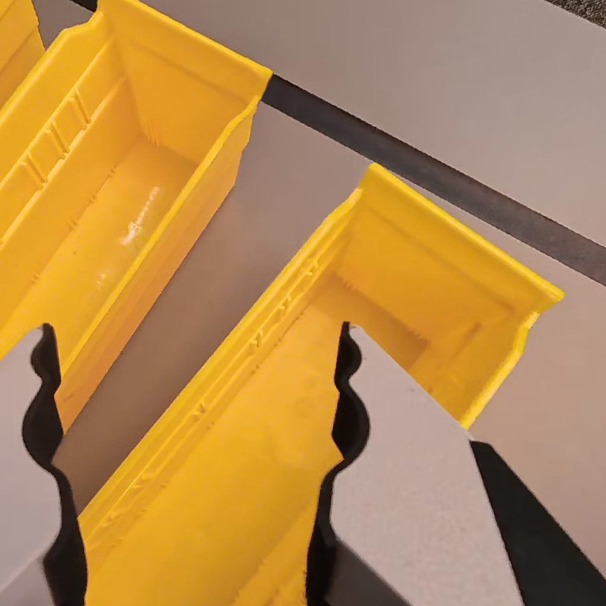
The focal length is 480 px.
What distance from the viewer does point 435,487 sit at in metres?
0.082

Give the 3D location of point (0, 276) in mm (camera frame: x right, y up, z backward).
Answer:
(-187, 15, -270)

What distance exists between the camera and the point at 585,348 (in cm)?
35.9

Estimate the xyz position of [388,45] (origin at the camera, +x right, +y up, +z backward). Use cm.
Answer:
(5.3, 18.3, -40.7)

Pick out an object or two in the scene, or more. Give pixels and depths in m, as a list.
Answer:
- dark strip (469,191): 0.381 m

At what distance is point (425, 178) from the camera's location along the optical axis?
37.9 cm

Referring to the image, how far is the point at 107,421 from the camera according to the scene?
0.946ft

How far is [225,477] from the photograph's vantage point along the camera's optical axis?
289 millimetres

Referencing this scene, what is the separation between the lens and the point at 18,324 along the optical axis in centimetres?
29.6

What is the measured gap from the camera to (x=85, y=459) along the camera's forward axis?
0.915 ft

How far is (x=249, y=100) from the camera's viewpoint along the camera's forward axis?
0.276m
